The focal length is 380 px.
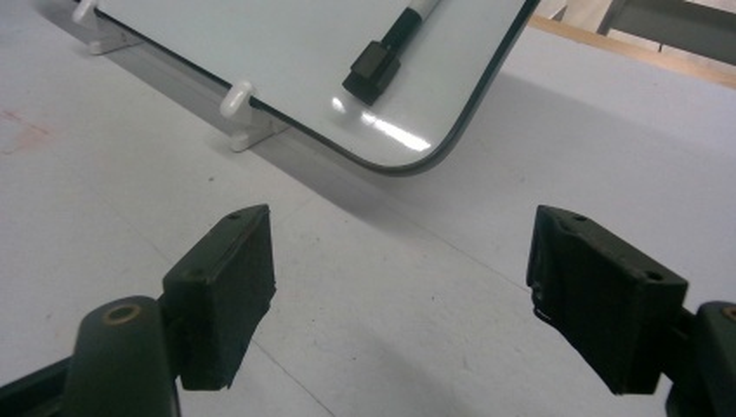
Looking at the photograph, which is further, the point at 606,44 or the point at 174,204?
the point at 606,44

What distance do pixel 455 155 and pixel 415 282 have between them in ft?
0.318

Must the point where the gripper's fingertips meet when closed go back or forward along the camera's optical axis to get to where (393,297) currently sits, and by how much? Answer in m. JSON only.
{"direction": "forward", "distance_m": 0.053}

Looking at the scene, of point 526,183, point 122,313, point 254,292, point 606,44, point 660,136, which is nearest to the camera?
point 122,313

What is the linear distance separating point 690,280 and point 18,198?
13.19 inches

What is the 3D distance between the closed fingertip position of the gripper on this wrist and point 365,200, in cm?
9.2

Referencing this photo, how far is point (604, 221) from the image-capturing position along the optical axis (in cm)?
20.5

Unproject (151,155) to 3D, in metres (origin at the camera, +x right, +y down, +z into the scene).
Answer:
(-0.124, -0.030, 0.216)

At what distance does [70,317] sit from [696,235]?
30.3cm

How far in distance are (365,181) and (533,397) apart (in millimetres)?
129

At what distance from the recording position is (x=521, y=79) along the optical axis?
0.305 meters

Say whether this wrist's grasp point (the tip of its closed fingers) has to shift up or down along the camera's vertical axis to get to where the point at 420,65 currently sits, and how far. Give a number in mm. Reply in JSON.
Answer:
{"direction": "up", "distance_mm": 73}

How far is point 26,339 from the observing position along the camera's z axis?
143 mm

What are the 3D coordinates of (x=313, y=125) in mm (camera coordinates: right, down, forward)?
(-27, -41, 191)

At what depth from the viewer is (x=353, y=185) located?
0.692ft

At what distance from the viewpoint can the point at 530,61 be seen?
328 millimetres

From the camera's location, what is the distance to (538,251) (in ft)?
0.302

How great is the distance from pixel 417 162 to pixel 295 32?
10.1 centimetres

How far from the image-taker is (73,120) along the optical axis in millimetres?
232

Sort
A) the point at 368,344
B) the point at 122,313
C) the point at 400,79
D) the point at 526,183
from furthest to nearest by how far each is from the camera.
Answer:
the point at 526,183, the point at 400,79, the point at 368,344, the point at 122,313

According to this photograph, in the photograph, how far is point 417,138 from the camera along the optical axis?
17.2cm

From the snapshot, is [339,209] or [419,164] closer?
[419,164]

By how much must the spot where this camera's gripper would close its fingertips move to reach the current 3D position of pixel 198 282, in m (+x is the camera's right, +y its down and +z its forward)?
(-0.038, 0.006, -0.047)

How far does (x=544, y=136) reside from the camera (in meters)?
0.254

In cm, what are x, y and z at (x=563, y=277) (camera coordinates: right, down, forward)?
(4.4, 1.6, 8.4)

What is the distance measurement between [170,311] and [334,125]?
0.443 feet

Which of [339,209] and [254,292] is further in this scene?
[339,209]
